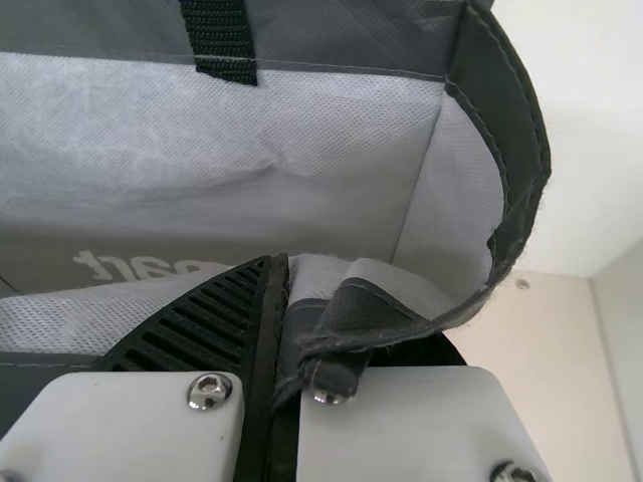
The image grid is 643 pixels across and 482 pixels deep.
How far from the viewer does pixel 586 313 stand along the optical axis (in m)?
0.47

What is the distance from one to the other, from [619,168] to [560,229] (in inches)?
3.79

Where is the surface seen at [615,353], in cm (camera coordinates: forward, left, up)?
(43.1, -32.4, -12.6)

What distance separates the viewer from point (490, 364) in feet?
1.45

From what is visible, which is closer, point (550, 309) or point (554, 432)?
point (554, 432)

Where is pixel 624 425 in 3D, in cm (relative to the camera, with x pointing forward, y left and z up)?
(40.5, -31.3, -19.2)

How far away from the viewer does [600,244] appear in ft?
1.43

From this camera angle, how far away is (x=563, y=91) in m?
0.29

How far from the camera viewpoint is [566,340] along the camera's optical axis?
17.93 inches

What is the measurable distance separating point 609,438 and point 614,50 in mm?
371

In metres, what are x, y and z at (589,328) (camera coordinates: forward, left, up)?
(0.462, -0.316, -0.105)

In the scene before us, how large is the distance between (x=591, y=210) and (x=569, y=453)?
0.25 meters

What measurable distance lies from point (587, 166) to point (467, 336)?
8.70 inches

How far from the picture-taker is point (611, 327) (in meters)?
0.44

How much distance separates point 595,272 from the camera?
483 mm

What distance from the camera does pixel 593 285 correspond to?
489 mm

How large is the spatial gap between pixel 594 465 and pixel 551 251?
0.22 meters

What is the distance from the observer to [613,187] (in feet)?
1.20

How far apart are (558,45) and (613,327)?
1.096 feet
